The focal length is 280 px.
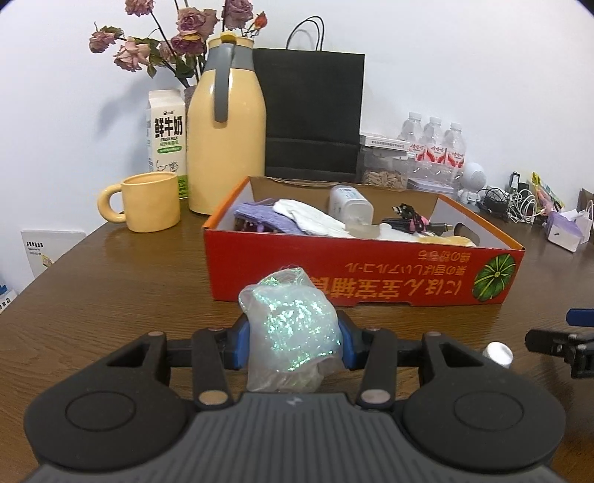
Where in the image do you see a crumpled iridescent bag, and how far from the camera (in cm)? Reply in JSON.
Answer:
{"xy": [291, 327], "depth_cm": 11.9}

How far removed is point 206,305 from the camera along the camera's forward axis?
0.239 meters

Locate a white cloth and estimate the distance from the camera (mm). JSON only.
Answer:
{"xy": [307, 219], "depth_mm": 280}

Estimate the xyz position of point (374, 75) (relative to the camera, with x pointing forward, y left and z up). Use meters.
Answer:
(0.571, -0.197, 0.428)

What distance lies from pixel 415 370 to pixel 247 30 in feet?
1.719

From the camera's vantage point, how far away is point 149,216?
0.368 metres

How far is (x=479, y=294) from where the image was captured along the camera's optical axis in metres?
0.245

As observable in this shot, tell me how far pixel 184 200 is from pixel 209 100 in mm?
225

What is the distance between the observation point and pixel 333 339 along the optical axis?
11.9cm

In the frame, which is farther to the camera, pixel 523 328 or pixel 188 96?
pixel 188 96

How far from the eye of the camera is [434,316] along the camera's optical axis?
237 mm

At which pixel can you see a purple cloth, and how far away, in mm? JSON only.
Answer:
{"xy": [259, 219], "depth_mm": 246}

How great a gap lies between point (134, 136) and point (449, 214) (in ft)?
2.496

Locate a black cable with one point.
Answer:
[414,216]

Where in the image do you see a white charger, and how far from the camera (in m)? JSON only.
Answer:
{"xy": [351, 207], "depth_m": 0.346}

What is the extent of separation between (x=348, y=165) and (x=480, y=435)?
562 mm

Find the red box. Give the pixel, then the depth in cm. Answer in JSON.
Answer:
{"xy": [364, 277], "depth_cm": 23.0}

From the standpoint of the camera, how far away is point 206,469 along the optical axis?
36 millimetres

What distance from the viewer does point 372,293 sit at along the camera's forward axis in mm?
240

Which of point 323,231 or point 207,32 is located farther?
point 207,32

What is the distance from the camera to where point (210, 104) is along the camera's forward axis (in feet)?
1.213

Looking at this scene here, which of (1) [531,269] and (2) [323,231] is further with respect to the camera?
(1) [531,269]

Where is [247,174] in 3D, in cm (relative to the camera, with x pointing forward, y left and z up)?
(43.7, 7.9, 12.1)
